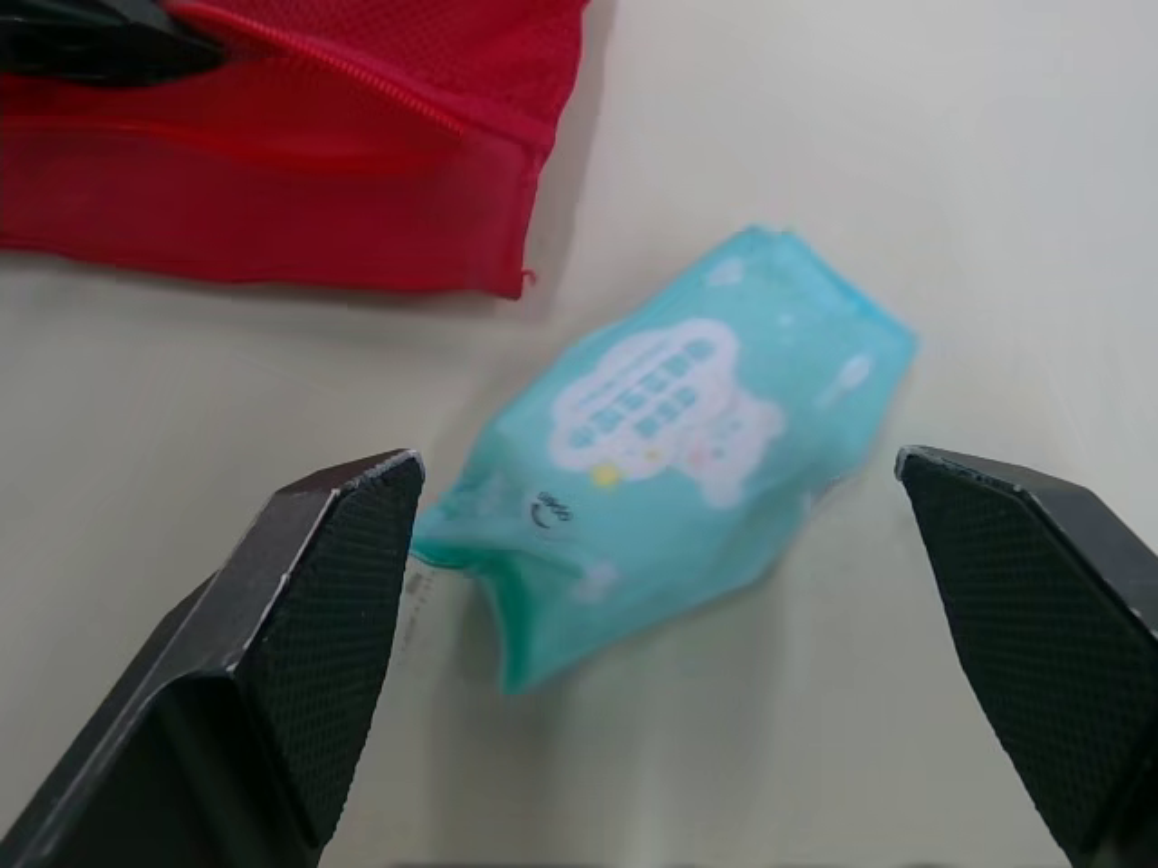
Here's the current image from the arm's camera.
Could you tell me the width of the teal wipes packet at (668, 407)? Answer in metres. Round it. 0.05 m.
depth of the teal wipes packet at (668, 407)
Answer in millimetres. 124 mm.
